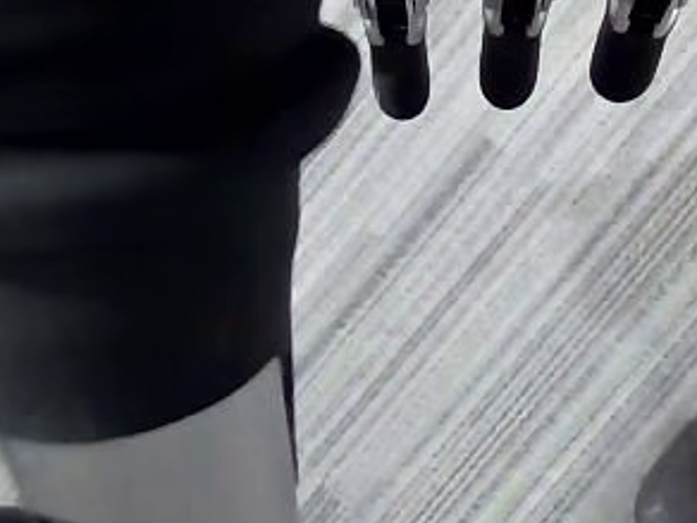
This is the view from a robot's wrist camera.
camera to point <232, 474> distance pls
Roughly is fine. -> 113 mm
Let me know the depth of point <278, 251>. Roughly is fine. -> 97 mm
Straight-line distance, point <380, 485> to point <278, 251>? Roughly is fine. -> 576 mm
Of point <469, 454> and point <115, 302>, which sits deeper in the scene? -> point <469, 454>
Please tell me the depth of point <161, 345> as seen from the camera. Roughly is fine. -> 96 mm
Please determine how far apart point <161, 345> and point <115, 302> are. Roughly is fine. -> 13 mm
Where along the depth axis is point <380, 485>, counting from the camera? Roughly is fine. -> 638 mm
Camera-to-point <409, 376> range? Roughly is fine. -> 640 mm
